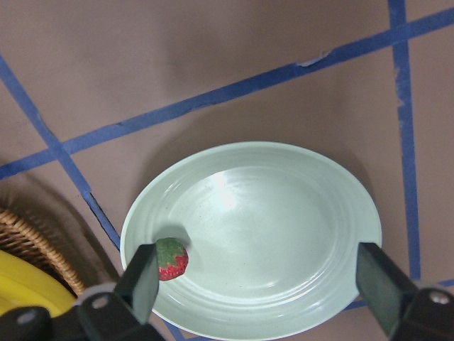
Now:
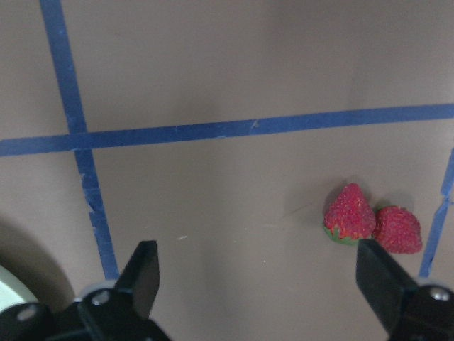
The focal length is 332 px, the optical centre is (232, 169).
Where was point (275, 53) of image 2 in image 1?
out of view
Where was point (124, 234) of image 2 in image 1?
[426, 121]
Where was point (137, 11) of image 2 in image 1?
out of view
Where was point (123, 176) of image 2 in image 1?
[433, 61]
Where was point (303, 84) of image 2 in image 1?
out of view
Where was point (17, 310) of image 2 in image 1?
on the gripper
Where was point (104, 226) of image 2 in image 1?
[409, 117]
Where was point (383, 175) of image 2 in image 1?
out of view
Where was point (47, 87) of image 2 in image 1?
out of view
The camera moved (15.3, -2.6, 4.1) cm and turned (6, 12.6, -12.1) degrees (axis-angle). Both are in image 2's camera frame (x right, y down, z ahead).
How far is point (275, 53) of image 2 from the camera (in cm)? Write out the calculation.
In image 1: out of view, so can't triangulate
Depth by eye ≈ 18.1 cm
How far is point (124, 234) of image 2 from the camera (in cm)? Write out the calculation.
In image 1: (426, 121)
Lens distortion: small
Corrected for the turn = (426, 121) rotated by (-6, -12.6, 12.1) degrees = (339, 189)
Disparity in x = 339 − 124 = 215 px
Pixels from centre = 339 − 232 = 107 px
Depth = (focal length × move right − pixels from centre × move ahead) / disparity = (332 × 15.3 − 107 × 4.1) / 215 = (5079.6 − 438.7) / 215 = 4640.9 / 215 = 21.6 cm
